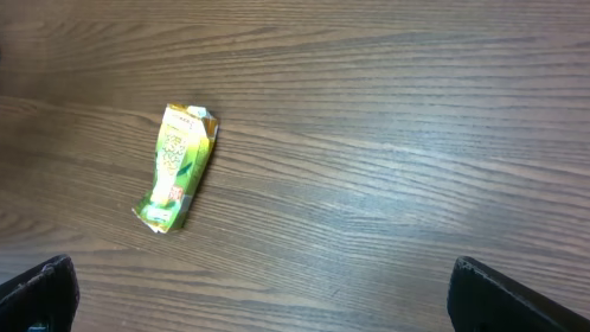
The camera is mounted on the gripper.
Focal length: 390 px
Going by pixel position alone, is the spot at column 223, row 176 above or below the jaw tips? Above
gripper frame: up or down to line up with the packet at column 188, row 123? Down
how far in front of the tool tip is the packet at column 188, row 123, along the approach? 0.314 m
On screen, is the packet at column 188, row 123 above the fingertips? Yes
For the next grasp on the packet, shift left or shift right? Left
